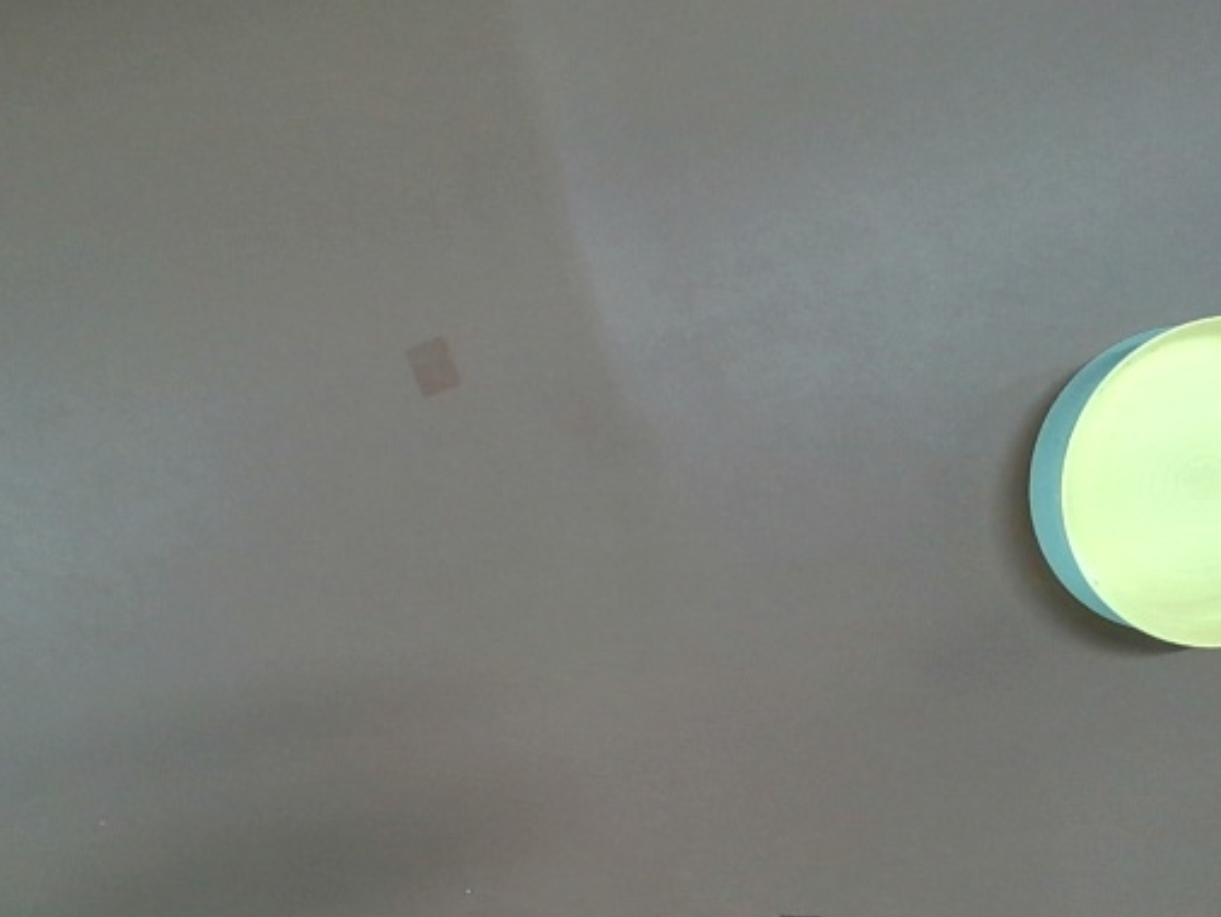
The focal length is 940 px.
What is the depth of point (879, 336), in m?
0.543
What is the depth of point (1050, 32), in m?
0.526
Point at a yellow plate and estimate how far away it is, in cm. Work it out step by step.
Pixel: (1198, 452)
Edge pixels: (1195, 322), (1195, 645)
Apparent size = 645 − 322 = 323 px
Physical size ≈ 18.6 cm
Depth = focal length × physical size ÷ apparent size = 940 × 18.6 ÷ 323 = 54.1 cm
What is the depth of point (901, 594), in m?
0.559
